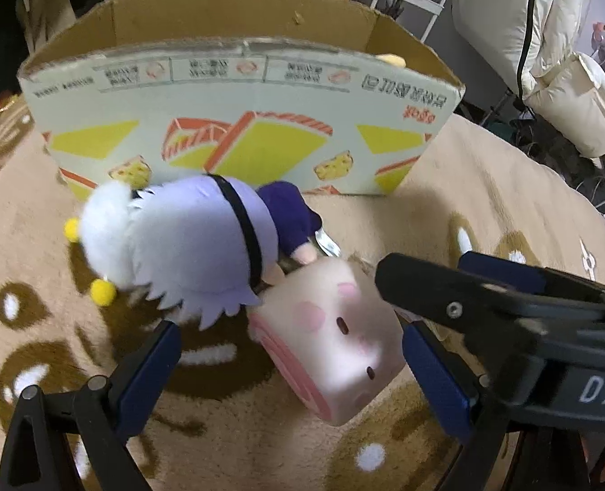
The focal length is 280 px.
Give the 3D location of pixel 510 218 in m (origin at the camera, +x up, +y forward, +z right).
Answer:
(0.031, 0.258, 0.244)

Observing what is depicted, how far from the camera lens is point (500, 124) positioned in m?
1.09

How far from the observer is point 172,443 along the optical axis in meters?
0.11

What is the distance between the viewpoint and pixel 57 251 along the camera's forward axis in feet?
0.43

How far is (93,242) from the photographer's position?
0.12 m

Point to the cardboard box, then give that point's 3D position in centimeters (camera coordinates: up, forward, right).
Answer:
(234,132), at (5.8, 13.1, -3.4)

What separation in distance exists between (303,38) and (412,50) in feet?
0.33

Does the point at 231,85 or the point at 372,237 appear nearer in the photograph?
the point at 231,85

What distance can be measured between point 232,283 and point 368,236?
4.55 inches

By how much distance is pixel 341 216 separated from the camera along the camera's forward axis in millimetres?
199

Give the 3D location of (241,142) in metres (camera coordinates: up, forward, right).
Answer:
(0.055, 0.138, -0.032)

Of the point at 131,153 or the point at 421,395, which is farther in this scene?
the point at 421,395

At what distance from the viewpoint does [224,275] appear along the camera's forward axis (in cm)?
11.2

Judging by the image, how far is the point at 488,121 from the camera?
2.774ft

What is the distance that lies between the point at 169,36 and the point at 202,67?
5.86 inches

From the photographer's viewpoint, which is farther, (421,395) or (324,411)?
(421,395)

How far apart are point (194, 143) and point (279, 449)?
175mm

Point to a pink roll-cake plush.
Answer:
[332, 334]

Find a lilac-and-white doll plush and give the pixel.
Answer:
(188, 248)

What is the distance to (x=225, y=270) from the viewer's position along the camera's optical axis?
112mm
